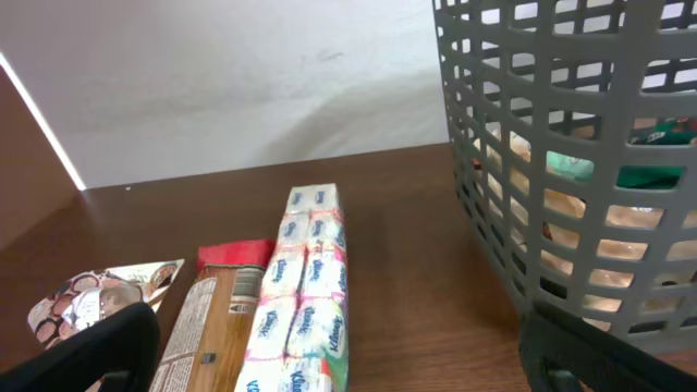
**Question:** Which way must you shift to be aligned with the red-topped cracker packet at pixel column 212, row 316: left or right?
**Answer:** left

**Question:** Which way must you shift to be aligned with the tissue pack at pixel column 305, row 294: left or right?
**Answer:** left

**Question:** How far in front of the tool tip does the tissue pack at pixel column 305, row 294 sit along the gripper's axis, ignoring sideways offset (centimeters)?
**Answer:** roughly 13.4cm

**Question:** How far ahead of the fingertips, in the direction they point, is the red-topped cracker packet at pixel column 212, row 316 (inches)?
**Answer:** roughly 6.0in

